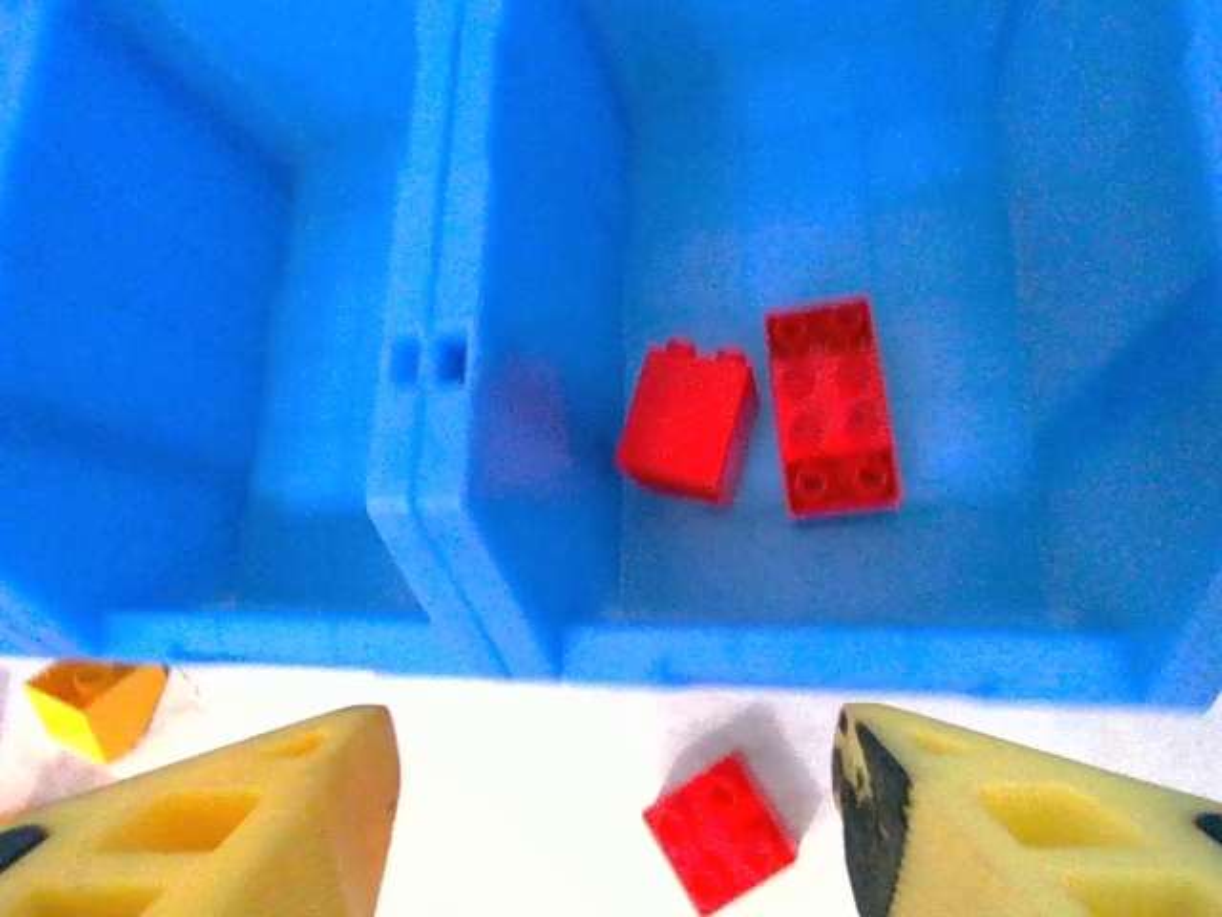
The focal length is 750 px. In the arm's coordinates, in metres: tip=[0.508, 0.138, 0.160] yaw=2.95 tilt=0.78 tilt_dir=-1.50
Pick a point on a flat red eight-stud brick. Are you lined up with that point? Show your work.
Flat red eight-stud brick: pixel (833, 405)
Where the gripper would land if lowered vertically: (735, 707)
Error right in the picture ≈ 0.036 m
Error up in the picture ≈ 0.084 m
Picture right, in the arm's axes = (cos(yaw), sin(yaw)) = (cos(2.95), sin(2.95)) = (-0.982, 0.190)
Picture up, in the arm's axes = (-sin(yaw), cos(yaw)) = (-0.190, -0.982)
Move = error right * picture right + error up * picture up = 0.036 * (-0.982, 0.190) + 0.084 * (-0.190, -0.982) = (-0.051, -0.076) m
New position = tip + move = (0.508, 0.138) + (-0.051, -0.076) = (0.457, 0.062) m
Length of the move = sqrt((-0.051)^2 + (-0.076)^2) = 0.092 m
Lined up (within 0.02 m)? 0.092 >= 0.02, so no
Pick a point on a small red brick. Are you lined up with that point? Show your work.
Small red brick: pixel (720, 831)
Where the gripper would land if lowered vertically: (735, 707)
Error right in the picture ≈ -0.005 m
Error up in the picture ≈ -0.033 m
Picture right, in the arm's axes = (cos(yaw), sin(yaw)) = (cos(2.95), sin(2.95)) = (-0.982, 0.190)
Picture up, in the arm's axes = (-sin(yaw), cos(yaw)) = (-0.190, -0.982)
Move = error right * picture right + error up * picture up = -0.005 * (-0.982, 0.190) + (-0.033) * (-0.190, -0.982) = (0.011, 0.031) m
New position = tip + move = (0.508, 0.138) + (0.011, 0.031) = (0.519, 0.169) m
Length of the move = sqrt(0.011^2 + 0.031^2) = 0.033 m
Lined up (within 0.02 m)? 0.033 >= 0.02, so no
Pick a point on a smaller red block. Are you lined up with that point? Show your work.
Smaller red block: pixel (690, 421)
Where the gripper would land if lowered vertically: (735, 707)
Error right in the picture ≈ -0.006 m
Error up in the picture ≈ 0.081 m
Picture right, in the arm's axes = (cos(yaw), sin(yaw)) = (cos(2.95), sin(2.95)) = (-0.982, 0.190)
Picture up, in the arm's axes = (-sin(yaw), cos(yaw)) = (-0.190, -0.982)
Move = error right * picture right + error up * picture up = -0.006 * (-0.982, 0.190) + 0.081 * (-0.190, -0.982) = (-0.009, -0.081) m
New position = tip + move = (0.508, 0.138) + (-0.009, -0.081) = (0.499, 0.057) m
Length of the move = sqrt((-0.009)^2 + (-0.081)^2) = 0.081 m
Lined up (within 0.02 m)? 0.081 >= 0.02, so no
